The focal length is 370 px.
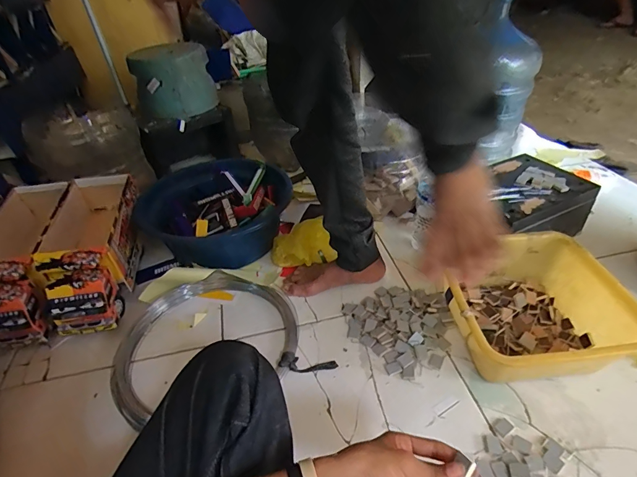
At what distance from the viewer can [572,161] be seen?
1.123m

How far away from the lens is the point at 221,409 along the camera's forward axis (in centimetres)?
38.4

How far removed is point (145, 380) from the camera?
0.673 meters

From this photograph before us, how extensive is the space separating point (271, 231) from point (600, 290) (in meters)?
0.624

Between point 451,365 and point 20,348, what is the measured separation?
0.796 meters

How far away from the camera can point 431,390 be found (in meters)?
0.611

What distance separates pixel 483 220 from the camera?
1.333ft

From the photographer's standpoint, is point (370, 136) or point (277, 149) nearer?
point (370, 136)

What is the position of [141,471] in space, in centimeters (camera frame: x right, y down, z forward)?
(-17.6, 23.2, 37.0)

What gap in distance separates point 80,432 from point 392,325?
1.778 feet

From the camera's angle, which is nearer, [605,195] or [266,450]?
[266,450]

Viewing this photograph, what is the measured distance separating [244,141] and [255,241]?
21.17 inches

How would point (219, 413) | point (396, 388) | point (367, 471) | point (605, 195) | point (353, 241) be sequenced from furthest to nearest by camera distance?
1. point (605, 195)
2. point (353, 241)
3. point (396, 388)
4. point (219, 413)
5. point (367, 471)

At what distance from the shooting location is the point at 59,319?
0.669 m

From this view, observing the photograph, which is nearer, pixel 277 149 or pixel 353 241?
pixel 353 241

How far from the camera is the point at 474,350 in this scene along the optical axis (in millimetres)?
625

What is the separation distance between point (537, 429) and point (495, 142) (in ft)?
2.447

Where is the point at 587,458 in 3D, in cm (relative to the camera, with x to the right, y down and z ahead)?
(37.6, 30.8, 52.0)

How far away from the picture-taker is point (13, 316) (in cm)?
66.1

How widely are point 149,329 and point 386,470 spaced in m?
0.557

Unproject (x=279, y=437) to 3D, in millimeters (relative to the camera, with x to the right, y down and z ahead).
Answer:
(-43, 220, 409)

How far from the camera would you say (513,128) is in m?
1.003

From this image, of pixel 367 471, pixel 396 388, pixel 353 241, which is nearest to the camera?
pixel 367 471
